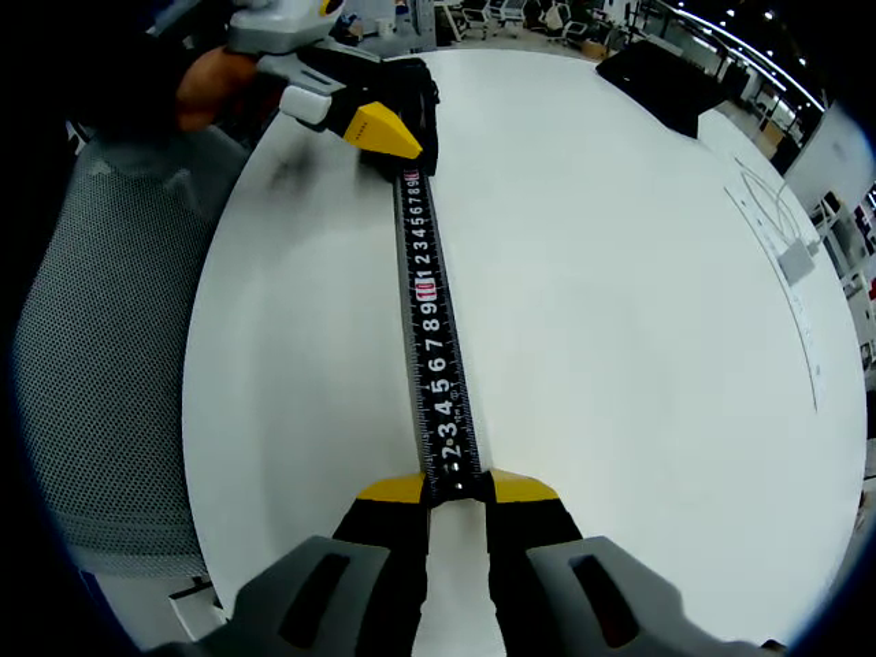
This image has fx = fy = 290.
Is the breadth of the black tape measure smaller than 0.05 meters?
Yes.
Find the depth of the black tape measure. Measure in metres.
0.122
